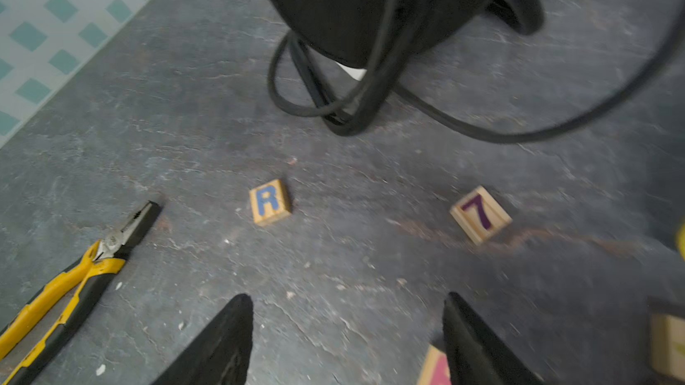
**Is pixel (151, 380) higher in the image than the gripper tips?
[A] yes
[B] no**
[B]

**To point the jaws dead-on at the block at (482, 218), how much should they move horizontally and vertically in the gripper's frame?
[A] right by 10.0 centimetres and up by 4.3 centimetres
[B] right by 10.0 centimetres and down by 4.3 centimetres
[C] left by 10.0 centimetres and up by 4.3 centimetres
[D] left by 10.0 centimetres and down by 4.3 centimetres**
[B]

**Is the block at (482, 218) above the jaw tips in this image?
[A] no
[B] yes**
[B]

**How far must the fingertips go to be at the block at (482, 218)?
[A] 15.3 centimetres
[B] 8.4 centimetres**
[A]

